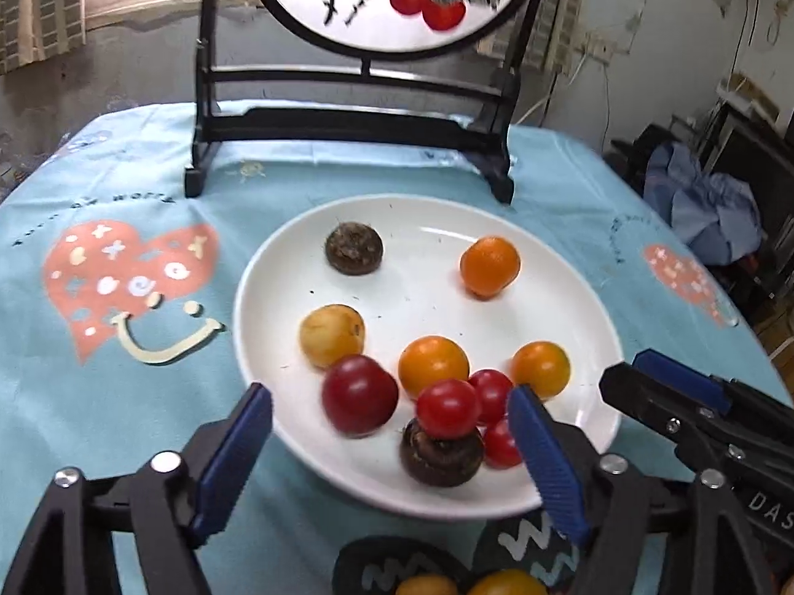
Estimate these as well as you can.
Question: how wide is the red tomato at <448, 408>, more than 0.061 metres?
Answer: no

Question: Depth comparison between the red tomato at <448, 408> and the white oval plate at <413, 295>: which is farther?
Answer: the white oval plate

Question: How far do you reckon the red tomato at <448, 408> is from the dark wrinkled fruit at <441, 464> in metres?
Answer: about 0.031 metres

